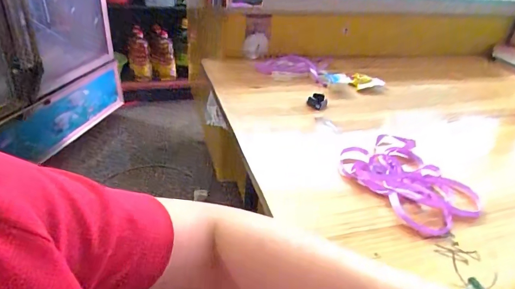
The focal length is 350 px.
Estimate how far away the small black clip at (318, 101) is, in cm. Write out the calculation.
Edges: (306, 101), (327, 101)
Real size ≈ 3.9 cm
Size in pixels = 327 - 306 = 21 px
Distance = focal length × real size / size in pixels = 350 × 3.9 / 21 = 65.0 cm
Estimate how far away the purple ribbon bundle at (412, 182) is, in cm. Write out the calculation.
Edges: (342, 149), (449, 232)
Real size ≈ 18.8 cm
Size in pixels = √((449 - 342)² + (232 - 149)²) = 135 px
Distance = focal length × real size / size in pixels = 350 × 18.8 / 135 = 48.7 cm
